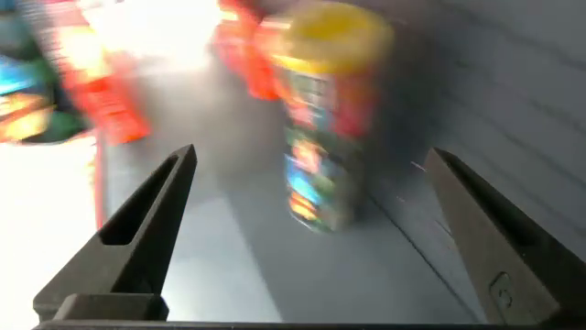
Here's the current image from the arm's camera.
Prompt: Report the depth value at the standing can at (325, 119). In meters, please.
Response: roughly 0.211 m

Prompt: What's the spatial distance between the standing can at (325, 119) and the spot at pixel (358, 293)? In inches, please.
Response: roughly 6.8 in

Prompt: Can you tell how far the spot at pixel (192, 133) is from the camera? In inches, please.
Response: roughly 16.0 in

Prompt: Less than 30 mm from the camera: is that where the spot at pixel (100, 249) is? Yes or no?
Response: no

